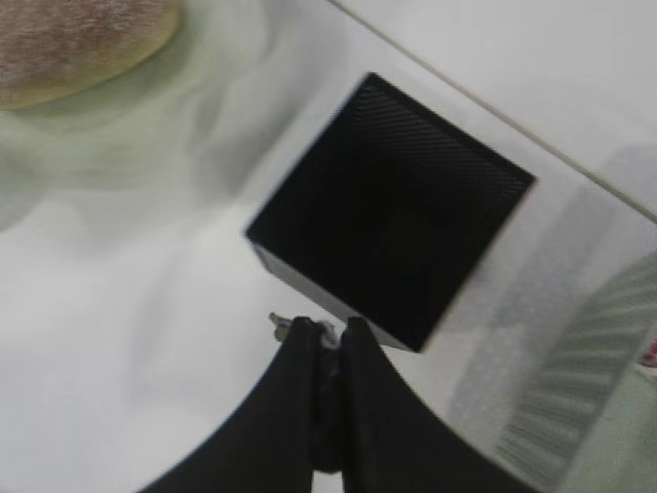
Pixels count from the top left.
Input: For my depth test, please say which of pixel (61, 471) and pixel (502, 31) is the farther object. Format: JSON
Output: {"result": "pixel (502, 31)"}
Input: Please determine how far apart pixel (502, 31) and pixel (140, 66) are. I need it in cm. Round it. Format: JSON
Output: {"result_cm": 21}
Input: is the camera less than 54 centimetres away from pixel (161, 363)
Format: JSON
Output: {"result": true}
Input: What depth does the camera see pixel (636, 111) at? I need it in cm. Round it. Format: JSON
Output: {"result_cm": 30}
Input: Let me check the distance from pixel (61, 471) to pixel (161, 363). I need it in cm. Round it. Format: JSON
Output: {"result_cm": 7}
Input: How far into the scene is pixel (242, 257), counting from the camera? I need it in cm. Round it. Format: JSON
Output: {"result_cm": 27}
